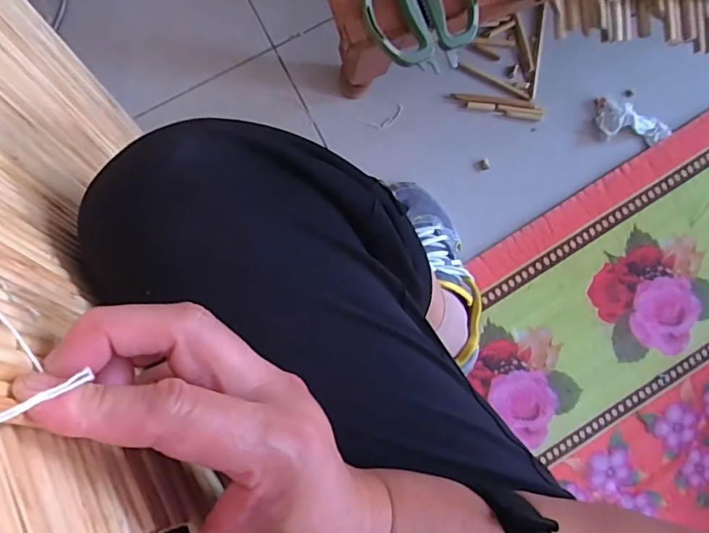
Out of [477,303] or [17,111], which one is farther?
[477,303]

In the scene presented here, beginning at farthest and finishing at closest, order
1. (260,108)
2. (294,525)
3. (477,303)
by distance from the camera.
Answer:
(260,108) > (477,303) > (294,525)

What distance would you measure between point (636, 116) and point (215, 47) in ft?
1.75

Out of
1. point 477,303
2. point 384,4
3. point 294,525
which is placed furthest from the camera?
point 477,303

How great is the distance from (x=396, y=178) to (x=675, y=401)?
0.46 metres

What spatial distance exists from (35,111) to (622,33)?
439 millimetres

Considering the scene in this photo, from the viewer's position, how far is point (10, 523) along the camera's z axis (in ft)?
0.40

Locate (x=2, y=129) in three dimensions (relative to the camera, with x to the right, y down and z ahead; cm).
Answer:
(-17.0, -6.6, 24.8)

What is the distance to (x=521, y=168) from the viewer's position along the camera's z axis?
657 mm

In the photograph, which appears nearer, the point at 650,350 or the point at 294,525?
the point at 294,525

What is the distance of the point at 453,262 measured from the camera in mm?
576

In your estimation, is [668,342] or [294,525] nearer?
[294,525]

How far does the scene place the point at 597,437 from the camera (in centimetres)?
66.9

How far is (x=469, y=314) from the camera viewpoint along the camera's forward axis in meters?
0.58

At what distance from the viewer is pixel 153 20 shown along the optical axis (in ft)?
2.02

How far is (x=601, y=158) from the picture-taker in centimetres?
66.4

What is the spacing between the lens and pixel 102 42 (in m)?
0.60

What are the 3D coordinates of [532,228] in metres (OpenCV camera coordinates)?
(0.228, -0.049, 0.659)

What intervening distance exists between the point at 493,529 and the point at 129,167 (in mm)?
228

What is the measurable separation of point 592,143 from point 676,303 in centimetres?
23.2

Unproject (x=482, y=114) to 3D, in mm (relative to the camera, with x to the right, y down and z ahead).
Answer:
(164, -195, 656)

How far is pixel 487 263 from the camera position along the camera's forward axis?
660 millimetres

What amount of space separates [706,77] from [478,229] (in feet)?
1.19
